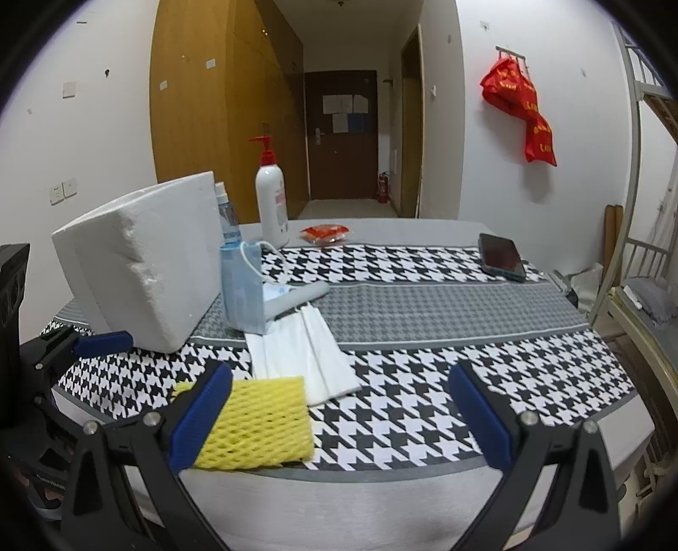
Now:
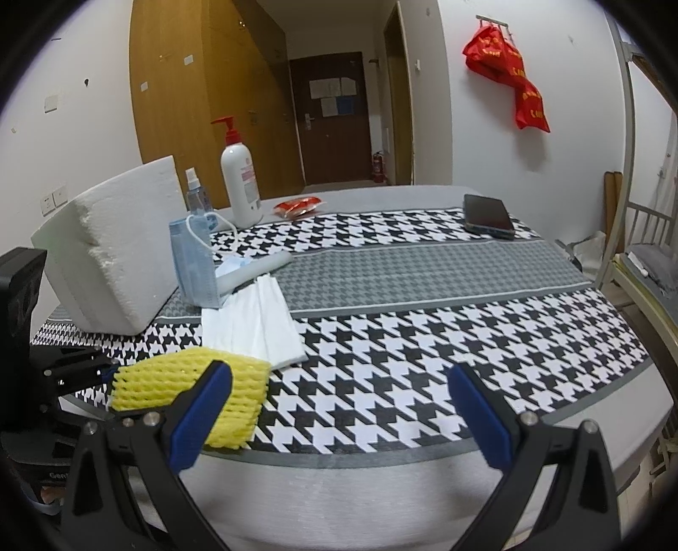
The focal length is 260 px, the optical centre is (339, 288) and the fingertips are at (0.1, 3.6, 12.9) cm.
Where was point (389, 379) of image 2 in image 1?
[431, 407]
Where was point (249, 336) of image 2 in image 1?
[301, 365]
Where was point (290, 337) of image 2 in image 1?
[344, 369]
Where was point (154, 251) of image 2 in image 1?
[192, 269]
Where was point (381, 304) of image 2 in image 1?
[418, 340]
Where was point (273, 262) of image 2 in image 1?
[312, 292]
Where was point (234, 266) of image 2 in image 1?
[275, 293]
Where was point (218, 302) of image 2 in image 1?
[264, 329]
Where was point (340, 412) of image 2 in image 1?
[394, 434]
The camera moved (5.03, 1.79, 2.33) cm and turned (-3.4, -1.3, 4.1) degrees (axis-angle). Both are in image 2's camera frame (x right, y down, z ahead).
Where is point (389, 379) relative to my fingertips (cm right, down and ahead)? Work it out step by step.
Same point in image 1: (431, 407)
Lens distortion: too large to triangulate
Depth ≈ 16.1 cm
Right of the camera ≈ 3.3 cm
Down from the camera ≈ 6.0 cm
From the fingertips = (right, down, depth) - fingertips = (3.3, 6.0, 16.1) - (0.1, 3.6, 12.9) = (3.2, 2.4, 3.2) cm
If I closed now, would that point be between the fingertips? no
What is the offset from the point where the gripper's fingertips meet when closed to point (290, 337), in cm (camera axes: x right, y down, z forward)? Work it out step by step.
Same point in image 1: (344, 369)
Lens distortion: small
With the camera's turn undone = (344, 369) rotated by (3.4, 1.3, -4.1) degrees = (355, 352)
Shift in x = 355 - 290 = 65 px
Pixels from centre = 355 - 339 = 16 px
Depth = (focal length * move right - pixels from centre * move ahead) / shift = (260 * 5.03 - 16 * 2.33) / 65 = (1307.8 - 37.28) / 65 = 1270.52 / 65 = 19.5 cm
Right of the camera ≈ -3.8 cm
Down from the camera ≈ 3.8 cm
From the fingertips = (right, down, depth) - fingertips = (-3.8, 3.8, 19.5) - (0.1, 3.6, 12.9) = (-3.9, 0.2, 6.6) cm
If I closed now, would that point be between the fingertips? no
